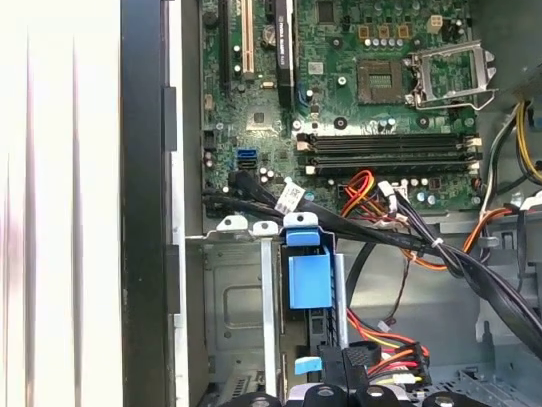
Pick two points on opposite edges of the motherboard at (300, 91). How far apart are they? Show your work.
True size: about 23.0 cm
Opposite edges: (203, 91), (468, 91)
Size in the image = 468 - 203 = 265 px
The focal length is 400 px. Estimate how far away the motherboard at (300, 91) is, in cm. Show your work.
Depth = focal length * true size / size in the image = 400 * 23.0 / 265 = 34.7 cm
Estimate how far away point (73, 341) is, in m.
0.337
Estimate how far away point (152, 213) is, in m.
0.179
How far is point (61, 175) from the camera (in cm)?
34.7
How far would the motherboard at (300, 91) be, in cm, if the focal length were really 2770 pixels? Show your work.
Depth = focal length * true size / size in the image = 2770 * 23.0 / 265 = 240.4 cm
